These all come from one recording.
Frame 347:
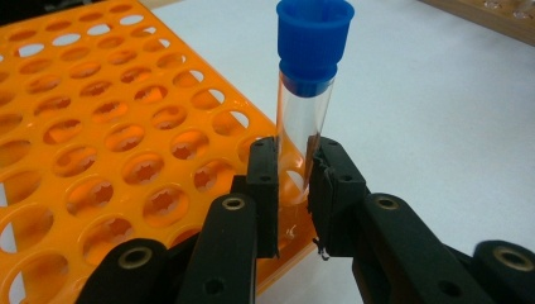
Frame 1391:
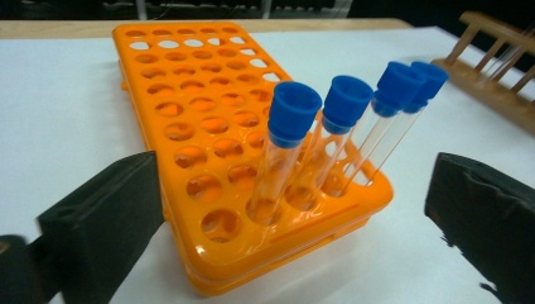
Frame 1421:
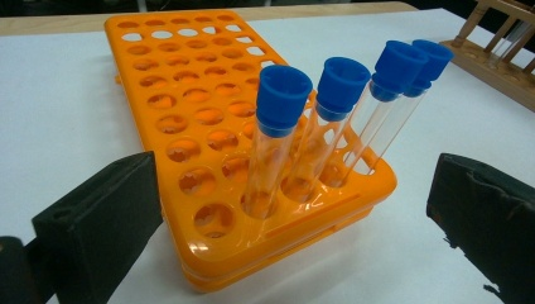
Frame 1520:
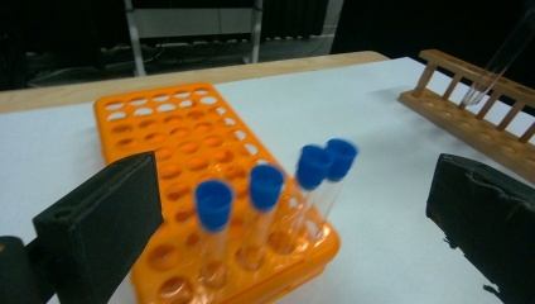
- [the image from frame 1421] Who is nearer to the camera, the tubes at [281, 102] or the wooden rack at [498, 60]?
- Pretty sure it's the tubes.
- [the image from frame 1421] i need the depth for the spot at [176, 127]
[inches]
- 6.3 inches from the camera.
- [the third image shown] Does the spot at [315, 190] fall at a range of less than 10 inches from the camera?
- yep
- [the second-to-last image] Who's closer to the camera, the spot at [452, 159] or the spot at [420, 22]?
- The spot at [452, 159], by the look of it.
